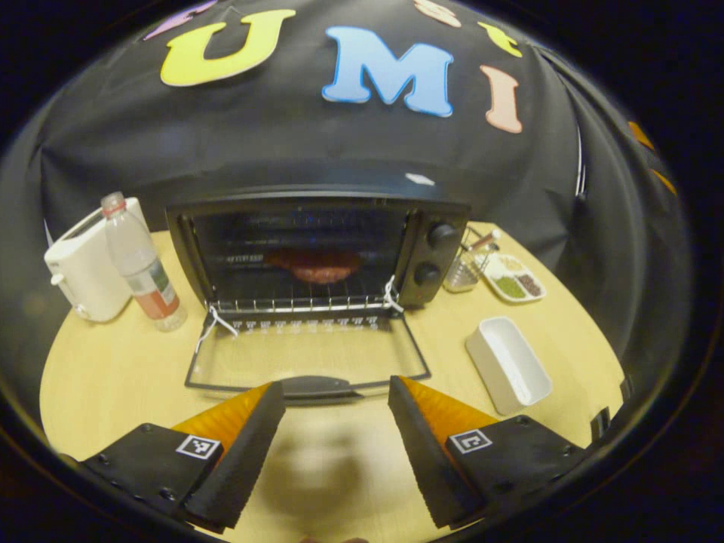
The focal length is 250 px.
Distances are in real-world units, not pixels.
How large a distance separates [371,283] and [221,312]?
0.209 metres

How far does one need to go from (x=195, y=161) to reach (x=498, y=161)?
34.07 inches

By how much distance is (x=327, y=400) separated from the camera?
0.723 feet

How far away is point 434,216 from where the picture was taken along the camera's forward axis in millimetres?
261

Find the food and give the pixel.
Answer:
[314,265]

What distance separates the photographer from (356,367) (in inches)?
10.72

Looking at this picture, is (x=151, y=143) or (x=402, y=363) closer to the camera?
(x=402, y=363)

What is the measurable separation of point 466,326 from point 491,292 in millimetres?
126

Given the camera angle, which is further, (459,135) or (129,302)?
(459,135)

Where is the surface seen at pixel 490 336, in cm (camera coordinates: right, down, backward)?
(20.8, 11.4, -33.3)

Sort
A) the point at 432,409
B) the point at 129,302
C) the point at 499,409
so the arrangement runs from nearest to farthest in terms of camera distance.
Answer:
the point at 432,409 → the point at 499,409 → the point at 129,302

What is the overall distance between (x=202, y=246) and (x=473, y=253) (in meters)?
0.389

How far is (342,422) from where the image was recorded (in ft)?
0.693

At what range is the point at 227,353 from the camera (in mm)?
256

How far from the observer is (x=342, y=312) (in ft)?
1.068

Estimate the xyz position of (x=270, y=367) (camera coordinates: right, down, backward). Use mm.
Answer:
(-107, 132, -253)

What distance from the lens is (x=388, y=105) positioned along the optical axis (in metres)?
0.459

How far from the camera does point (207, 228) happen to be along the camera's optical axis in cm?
23.1
